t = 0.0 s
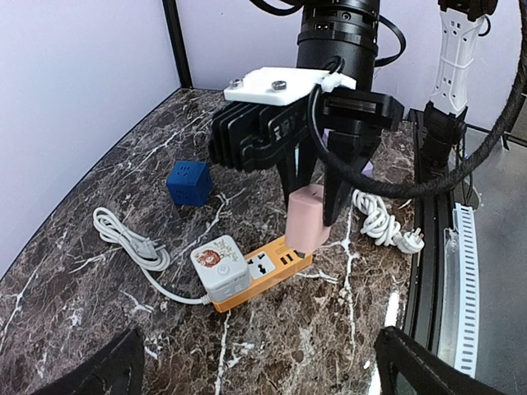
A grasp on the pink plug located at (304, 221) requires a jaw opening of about 3 cm.
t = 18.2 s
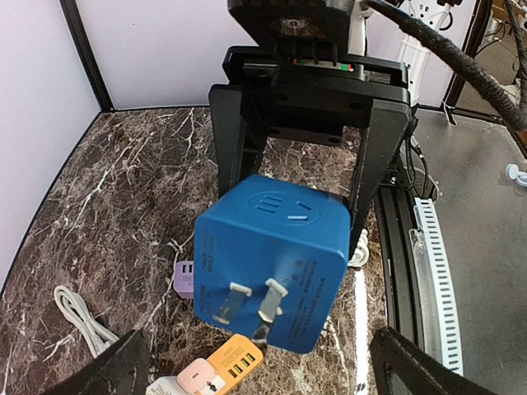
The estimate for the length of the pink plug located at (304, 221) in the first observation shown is 5 cm.
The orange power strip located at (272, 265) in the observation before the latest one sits 38 cm from the camera.
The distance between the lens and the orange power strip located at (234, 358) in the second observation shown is 31 cm.
